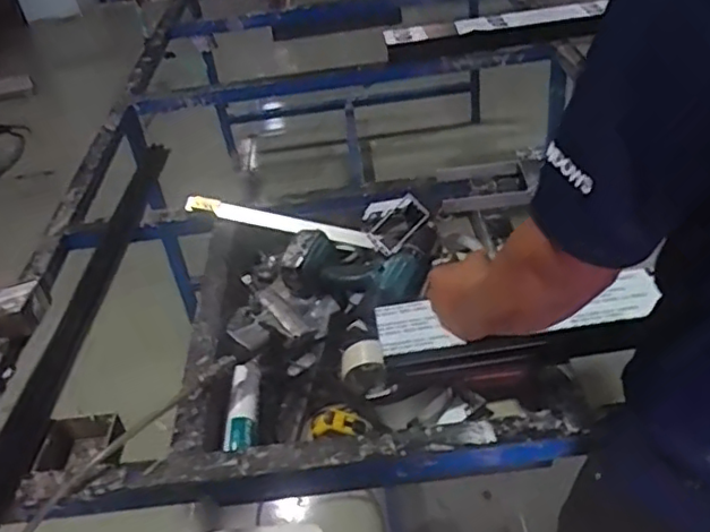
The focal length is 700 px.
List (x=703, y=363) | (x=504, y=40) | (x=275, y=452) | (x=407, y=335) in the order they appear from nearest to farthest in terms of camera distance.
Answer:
(x=703, y=363) < (x=275, y=452) < (x=407, y=335) < (x=504, y=40)

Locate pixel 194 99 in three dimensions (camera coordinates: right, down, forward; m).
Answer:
(-0.435, -0.452, 1.889)

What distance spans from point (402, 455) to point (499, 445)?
118 mm

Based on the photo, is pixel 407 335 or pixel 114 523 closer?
pixel 407 335

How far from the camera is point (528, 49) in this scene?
1.904 meters

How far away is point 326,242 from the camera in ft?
4.079

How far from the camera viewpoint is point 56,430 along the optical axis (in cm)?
94.1

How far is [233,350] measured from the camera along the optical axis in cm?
103.4

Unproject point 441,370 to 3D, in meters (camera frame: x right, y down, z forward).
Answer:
(0.117, 0.142, 0.943)

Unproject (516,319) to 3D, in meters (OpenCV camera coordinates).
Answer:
(0.155, 0.051, 0.664)

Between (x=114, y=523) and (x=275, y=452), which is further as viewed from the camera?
(x=114, y=523)

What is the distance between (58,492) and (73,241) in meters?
0.654

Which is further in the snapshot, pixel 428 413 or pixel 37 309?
pixel 37 309

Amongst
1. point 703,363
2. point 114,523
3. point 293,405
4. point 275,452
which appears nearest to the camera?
point 703,363

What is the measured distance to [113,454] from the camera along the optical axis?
87.2 centimetres

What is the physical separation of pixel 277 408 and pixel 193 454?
215mm

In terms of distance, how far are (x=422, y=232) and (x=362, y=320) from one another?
0.632 feet

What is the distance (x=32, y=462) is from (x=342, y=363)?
0.438 m

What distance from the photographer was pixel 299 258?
1.215 m

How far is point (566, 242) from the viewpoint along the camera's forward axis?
1.689 feet

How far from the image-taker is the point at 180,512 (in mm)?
1357

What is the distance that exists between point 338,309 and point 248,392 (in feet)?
0.767

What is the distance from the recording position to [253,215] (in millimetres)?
1308
